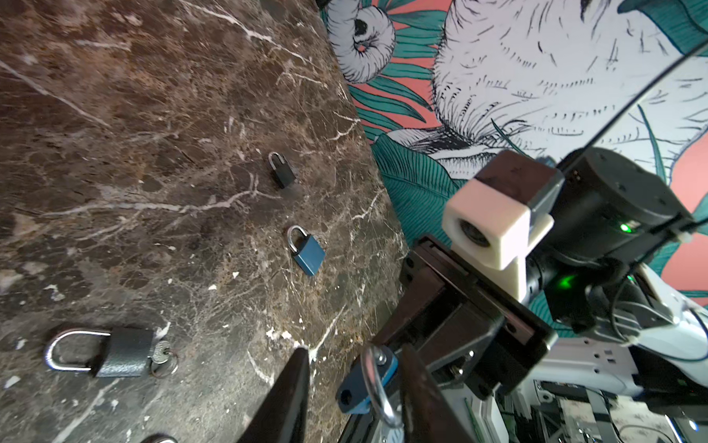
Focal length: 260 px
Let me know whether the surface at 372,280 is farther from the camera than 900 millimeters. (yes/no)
no
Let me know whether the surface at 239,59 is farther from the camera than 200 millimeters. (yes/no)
yes
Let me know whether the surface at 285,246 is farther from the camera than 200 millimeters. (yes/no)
yes
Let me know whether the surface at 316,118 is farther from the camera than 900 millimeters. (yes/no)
no
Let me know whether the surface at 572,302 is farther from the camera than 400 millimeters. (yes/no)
no
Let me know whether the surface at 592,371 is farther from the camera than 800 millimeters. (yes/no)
no
